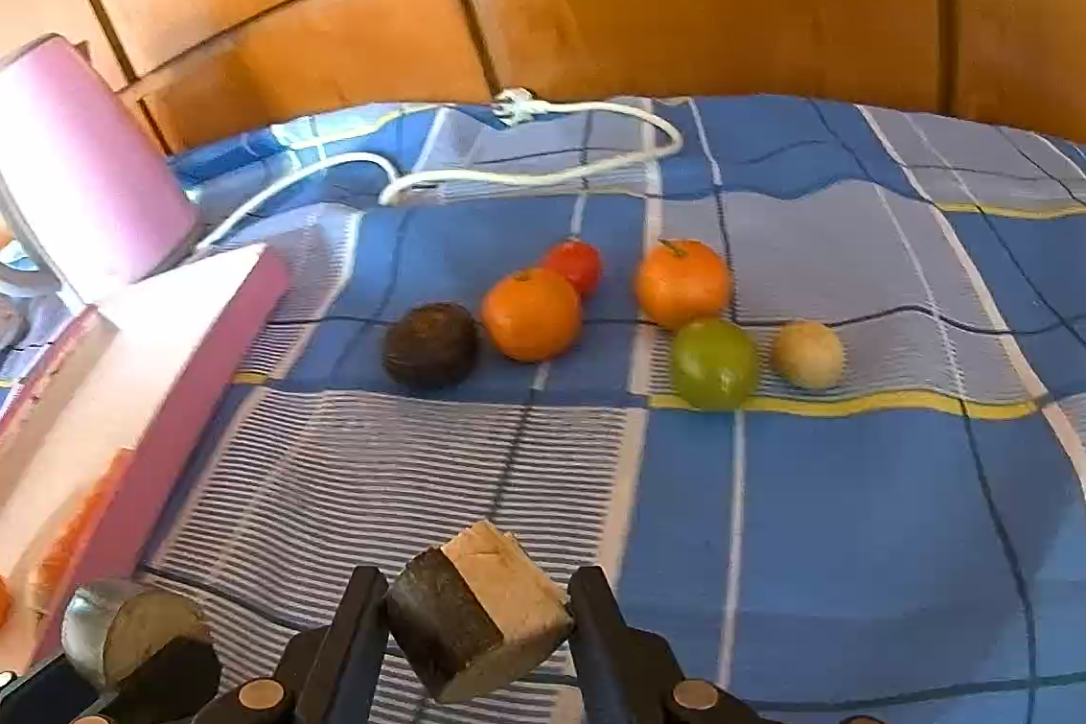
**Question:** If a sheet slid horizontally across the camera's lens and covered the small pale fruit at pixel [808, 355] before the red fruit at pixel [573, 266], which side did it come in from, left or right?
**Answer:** right

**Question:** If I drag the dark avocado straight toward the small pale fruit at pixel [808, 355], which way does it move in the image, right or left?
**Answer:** right

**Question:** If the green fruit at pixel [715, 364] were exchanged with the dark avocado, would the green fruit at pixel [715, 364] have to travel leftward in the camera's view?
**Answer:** yes

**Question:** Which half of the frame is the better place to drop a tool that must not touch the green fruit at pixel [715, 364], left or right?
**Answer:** left

